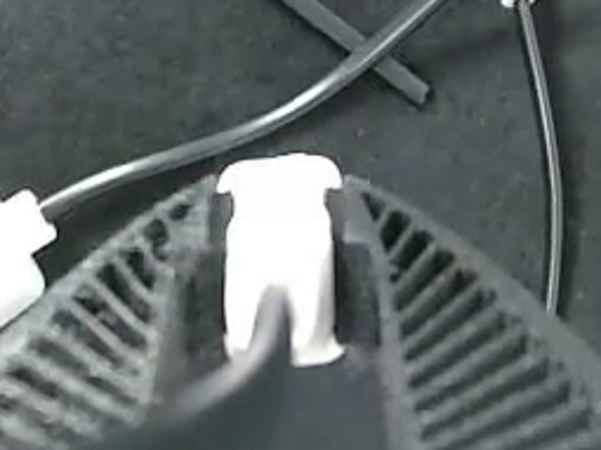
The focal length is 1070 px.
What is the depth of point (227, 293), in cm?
12.0
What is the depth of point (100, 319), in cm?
10.3
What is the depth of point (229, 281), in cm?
12.0
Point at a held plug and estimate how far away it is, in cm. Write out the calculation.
Pixel: (281, 274)
Edges: (225, 260), (333, 260)
Span in the image = 333 - 225 = 108 px
True span ≈ 1.2 cm
Distance = focal length · true span / span in the image = 1070 · 1.2 / 108 = 11.9 cm
